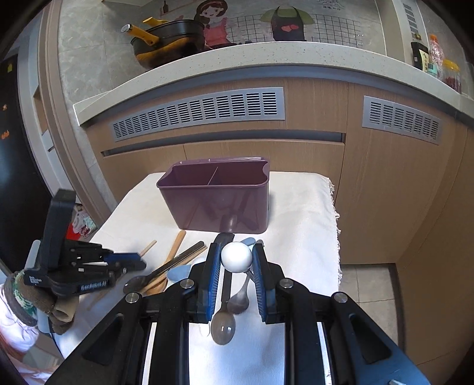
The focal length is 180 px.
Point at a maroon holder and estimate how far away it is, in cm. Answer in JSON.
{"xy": [221, 194], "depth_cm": 27.2}
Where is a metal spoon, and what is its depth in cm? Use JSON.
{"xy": [222, 325], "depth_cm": 19.6}
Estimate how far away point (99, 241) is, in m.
0.348
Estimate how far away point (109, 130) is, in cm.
52.6
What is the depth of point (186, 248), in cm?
31.3
